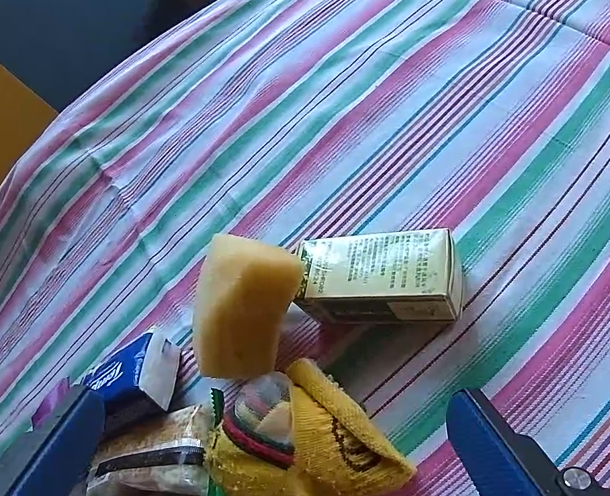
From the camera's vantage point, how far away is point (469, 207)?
0.635ft

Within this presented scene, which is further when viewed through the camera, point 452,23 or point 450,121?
point 452,23

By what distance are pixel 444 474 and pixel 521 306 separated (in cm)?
7.7

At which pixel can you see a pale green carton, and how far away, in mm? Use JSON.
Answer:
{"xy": [379, 274], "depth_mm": 165}

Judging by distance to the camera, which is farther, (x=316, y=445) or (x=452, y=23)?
(x=452, y=23)

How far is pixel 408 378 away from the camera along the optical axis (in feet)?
0.554

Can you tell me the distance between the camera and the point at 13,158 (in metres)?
0.746

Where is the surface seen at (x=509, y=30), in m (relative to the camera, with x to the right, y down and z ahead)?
(0.145, -0.152, 0.234)

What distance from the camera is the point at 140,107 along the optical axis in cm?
38.8

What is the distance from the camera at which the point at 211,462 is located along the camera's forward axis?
0.451 feet

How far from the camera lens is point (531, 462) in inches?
2.78

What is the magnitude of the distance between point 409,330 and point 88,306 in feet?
0.840

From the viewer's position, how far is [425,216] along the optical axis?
0.669 ft

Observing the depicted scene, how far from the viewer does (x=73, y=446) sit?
80mm

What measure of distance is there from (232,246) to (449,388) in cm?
10.8

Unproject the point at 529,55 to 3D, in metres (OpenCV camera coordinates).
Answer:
(0.146, -0.124, 0.217)

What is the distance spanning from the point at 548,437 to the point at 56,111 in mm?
967

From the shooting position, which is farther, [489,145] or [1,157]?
[1,157]
